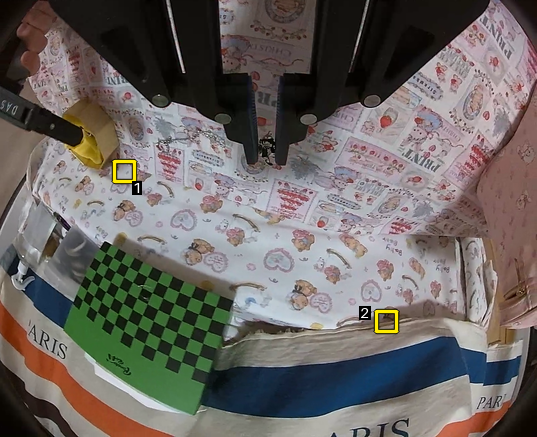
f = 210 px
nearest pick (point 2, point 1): point 2
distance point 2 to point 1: 452 millimetres
